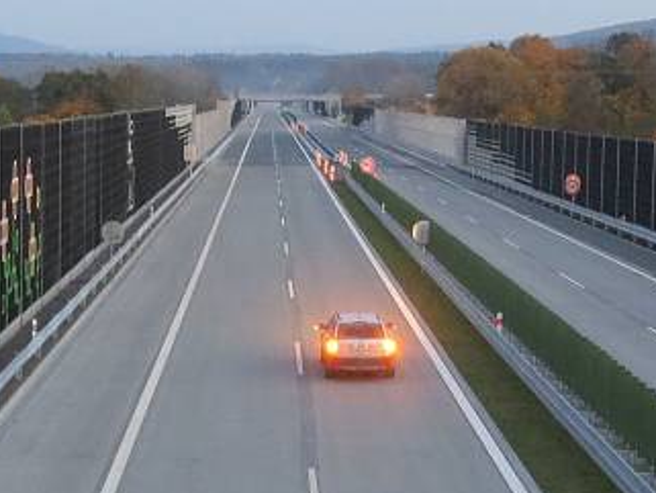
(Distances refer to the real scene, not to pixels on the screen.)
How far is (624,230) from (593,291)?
1752 centimetres

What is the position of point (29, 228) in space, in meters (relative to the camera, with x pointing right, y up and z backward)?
(-6.45, 0.40, -36.17)

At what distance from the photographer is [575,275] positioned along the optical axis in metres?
48.9

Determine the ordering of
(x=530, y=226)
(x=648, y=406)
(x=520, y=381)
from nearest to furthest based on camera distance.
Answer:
(x=648, y=406) < (x=520, y=381) < (x=530, y=226)

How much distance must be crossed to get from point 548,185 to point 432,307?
129ft

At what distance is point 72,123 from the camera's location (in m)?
43.6

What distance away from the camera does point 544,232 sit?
65424mm

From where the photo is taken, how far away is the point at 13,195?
111 feet

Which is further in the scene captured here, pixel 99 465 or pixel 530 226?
pixel 530 226

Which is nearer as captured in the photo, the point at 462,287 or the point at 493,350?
the point at 493,350

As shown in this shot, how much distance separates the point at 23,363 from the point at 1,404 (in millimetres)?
2484

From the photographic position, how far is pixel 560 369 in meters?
27.0

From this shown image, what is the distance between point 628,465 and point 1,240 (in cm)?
1540

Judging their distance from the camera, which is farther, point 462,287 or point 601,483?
point 462,287

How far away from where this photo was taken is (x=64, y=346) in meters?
33.8

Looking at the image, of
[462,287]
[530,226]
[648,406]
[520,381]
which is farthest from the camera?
[530,226]

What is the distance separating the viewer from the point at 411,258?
5282cm

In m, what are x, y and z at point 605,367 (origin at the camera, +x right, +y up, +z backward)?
(3.91, -1.70, -23.66)

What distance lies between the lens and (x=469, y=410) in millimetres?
26874

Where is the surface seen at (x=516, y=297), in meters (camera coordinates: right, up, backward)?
(3.61, -0.98, -32.27)

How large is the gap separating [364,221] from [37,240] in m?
31.6

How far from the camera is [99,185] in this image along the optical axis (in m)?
51.0

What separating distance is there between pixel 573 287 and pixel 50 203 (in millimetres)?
14633
